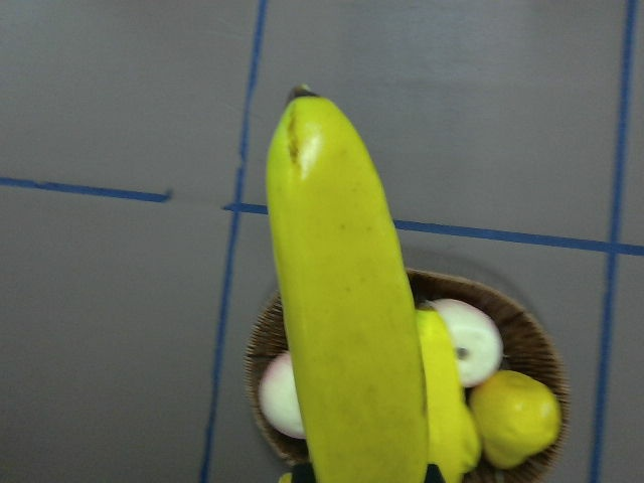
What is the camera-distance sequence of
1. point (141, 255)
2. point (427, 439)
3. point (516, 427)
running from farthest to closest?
1. point (141, 255)
2. point (516, 427)
3. point (427, 439)

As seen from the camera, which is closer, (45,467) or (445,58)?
(445,58)

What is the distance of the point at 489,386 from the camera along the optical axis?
1.385ft

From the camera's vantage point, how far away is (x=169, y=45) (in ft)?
1.856

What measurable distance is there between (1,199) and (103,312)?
8.05 inches

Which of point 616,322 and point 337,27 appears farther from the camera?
point 337,27

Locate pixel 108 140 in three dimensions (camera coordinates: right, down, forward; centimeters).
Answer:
(-26.4, -12.3, 57.2)

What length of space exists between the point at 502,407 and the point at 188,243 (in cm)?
37.2

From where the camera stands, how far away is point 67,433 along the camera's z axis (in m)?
0.557

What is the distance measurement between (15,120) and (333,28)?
0.422 meters

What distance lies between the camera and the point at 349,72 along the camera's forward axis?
1.725 ft

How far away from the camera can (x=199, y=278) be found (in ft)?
1.775

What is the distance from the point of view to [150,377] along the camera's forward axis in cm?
54.4

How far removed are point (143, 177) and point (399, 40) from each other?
1.111 ft

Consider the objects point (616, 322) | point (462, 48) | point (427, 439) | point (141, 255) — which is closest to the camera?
point (427, 439)

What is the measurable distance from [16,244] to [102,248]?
0.120 meters

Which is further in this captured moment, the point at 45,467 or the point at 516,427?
the point at 45,467

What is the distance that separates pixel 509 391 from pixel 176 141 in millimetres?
447

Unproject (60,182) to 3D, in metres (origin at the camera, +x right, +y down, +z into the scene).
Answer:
(-0.327, -0.072, 0.580)

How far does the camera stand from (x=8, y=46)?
23.80 inches

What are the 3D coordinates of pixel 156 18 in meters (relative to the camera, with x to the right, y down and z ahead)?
(-0.205, -0.272, 0.571)

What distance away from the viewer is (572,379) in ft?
1.534

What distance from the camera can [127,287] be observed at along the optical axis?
55.6 cm
